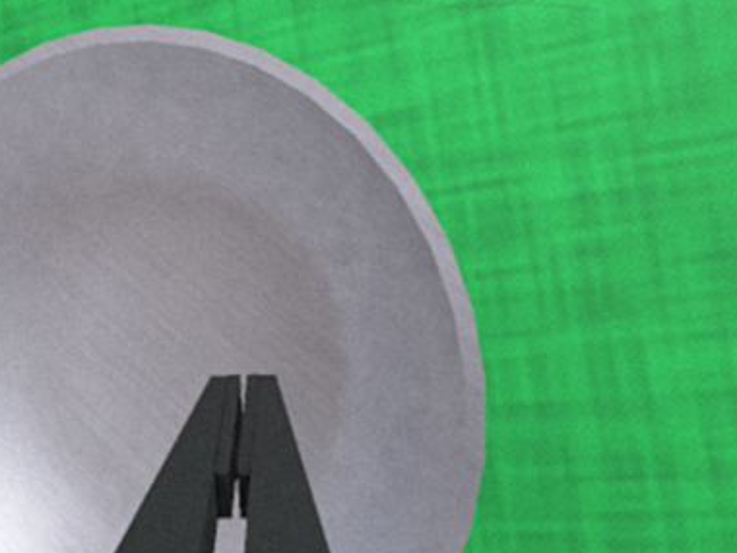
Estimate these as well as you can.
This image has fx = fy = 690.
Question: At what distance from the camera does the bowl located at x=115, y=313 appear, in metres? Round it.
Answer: 0.16 m

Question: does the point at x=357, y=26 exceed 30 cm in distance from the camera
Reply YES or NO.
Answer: NO

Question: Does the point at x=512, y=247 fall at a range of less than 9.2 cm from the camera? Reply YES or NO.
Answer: NO

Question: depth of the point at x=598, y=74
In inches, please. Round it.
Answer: 5 in

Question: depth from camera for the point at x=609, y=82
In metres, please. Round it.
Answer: 0.14 m

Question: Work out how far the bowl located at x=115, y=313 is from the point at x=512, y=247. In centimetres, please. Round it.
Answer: 9 cm

